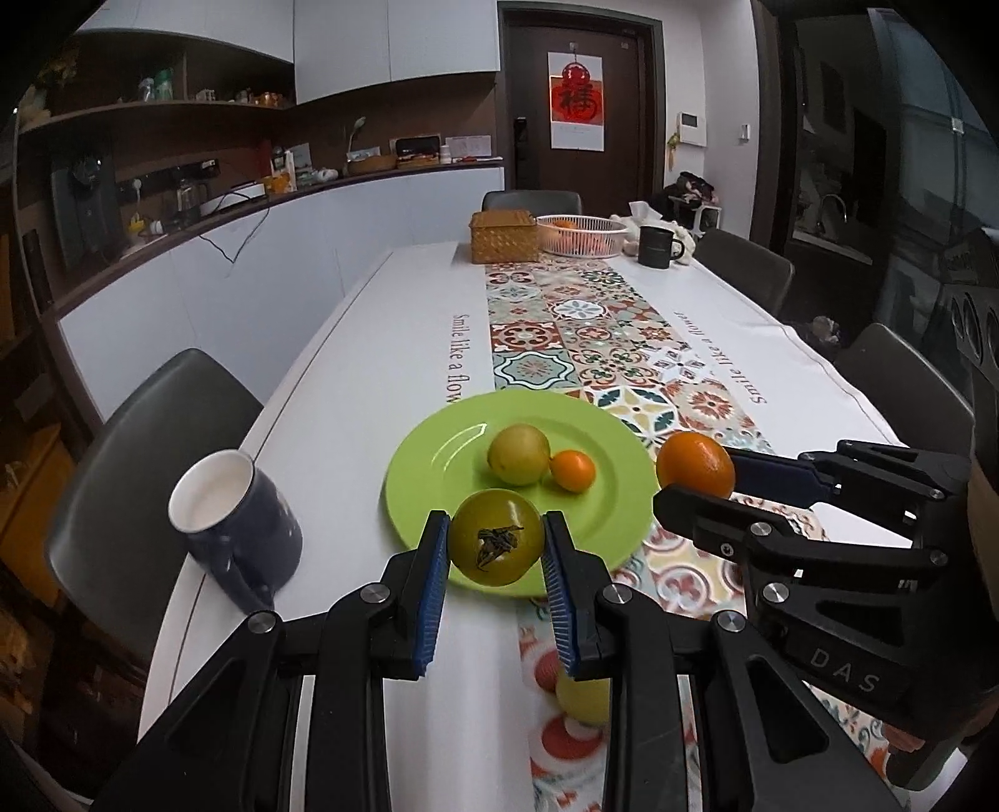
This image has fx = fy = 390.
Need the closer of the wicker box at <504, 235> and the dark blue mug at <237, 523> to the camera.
The dark blue mug is nearer.
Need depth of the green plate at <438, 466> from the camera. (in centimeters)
Estimated at 32.8 cm.
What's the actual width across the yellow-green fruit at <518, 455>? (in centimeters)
Roughly 4.7 cm.
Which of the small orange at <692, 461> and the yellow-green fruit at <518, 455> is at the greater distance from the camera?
The yellow-green fruit is more distant.
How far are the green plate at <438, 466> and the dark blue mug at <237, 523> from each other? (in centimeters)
Roughly 17.5 cm in a straight line.
